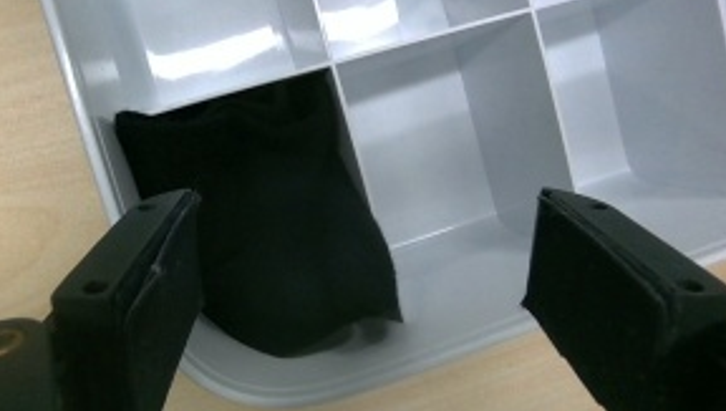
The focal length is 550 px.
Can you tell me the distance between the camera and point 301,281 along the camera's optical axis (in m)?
0.150

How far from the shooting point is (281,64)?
19.6 cm

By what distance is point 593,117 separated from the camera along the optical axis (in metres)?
0.233

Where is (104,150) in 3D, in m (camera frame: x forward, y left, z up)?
(0.113, 0.056, 0.012)

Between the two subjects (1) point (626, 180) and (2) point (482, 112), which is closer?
(2) point (482, 112)

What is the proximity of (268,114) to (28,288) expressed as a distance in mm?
113

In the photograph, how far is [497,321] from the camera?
0.484ft

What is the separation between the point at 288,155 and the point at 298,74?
2.3 centimetres

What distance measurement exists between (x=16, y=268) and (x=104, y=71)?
0.090 m

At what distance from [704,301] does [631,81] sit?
175 millimetres

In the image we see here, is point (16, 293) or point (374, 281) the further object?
point (16, 293)

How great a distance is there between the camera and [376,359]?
0.143m

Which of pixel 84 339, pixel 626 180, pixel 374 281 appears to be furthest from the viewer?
pixel 626 180

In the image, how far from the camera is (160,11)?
183mm

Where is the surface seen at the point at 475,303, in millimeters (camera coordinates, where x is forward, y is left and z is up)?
(162, -32, -28)

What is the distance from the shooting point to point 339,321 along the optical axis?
152 mm

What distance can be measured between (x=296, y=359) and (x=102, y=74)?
0.091m

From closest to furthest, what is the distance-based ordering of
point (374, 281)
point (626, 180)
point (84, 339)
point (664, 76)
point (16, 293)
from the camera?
point (84, 339) < point (374, 281) < point (16, 293) < point (664, 76) < point (626, 180)

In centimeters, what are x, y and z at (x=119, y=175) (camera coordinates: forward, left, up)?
(12.2, 5.7, 0.7)

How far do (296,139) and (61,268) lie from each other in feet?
0.335

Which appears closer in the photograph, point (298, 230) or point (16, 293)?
point (298, 230)

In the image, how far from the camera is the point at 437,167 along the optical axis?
215mm

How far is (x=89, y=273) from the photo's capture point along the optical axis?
2.66 inches
